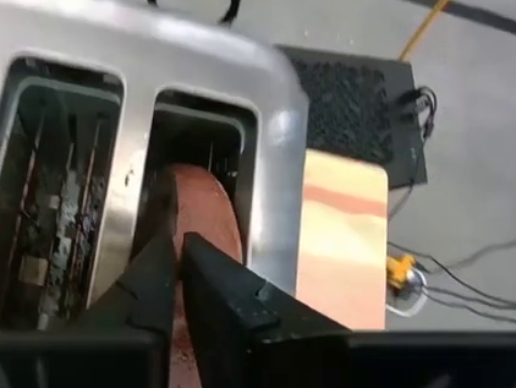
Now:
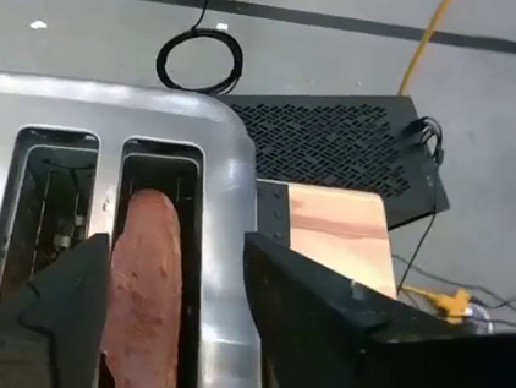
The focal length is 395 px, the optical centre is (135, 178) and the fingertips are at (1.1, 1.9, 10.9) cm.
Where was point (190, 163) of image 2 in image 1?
[231, 127]
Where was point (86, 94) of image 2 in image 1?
[105, 17]
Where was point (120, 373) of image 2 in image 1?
out of view
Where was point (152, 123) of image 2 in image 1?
[196, 69]
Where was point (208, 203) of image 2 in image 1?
[261, 182]
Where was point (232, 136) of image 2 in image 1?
[291, 99]
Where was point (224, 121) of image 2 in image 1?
[283, 78]
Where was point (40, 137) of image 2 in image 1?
[40, 72]
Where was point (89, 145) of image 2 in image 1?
[106, 89]
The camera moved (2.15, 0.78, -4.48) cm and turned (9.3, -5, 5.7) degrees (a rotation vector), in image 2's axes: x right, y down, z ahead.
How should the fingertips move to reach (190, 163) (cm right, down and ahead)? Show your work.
In image 1: (231, 127)
Lens distortion: small
With the camera's turn undone = (231, 127) rotated by (-9.3, 5, -5.7) degrees = (265, 180)
Disparity in x = 265 - 190 = 75 px
Pixels from centre = 265 - 135 = 130 px
Depth = (focal length * move right - pixels from centre * move ahead) / disparity = (395 * 2.15 - 130 * (-4.48)) / 75 = (849.25 - (-582.4)) / 75 = 1431.65 / 75 = 19.1 cm
Right of the camera = (x - centre x) * depth / focal length = (190 - 135) * 19.1 / 395 = 2.7 cm
Down from the camera = (y - centre y) * depth / focal length = (163 - 178) * 19.1 / 395 = -0.7 cm
From the fingertips = (right, down, depth) - fingertips = (2.7, -0.7, 19.1) - (1.1, 1.9, 10.9) = (1.6, -2.6, 8.2) cm
Between the fingers? no
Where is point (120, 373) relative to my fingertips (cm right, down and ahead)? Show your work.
In image 1: out of view, so can't triangulate
Depth ≈ 14.0 cm
Right of the camera = (x - centre x) * depth / focal length = (120 - 135) * 14.0 / 395 = -0.5 cm
Down from the camera = (y - centre y) * depth / focal length = (373 - 178) * 14.0 / 395 = 6.9 cm
From the fingertips = (right, down, depth) - fingertips = (-0.5, 6.9, 14.0) - (1.1, 1.9, 10.9) = (-1.6, 5.0, 3.1) cm
Between the fingers? no
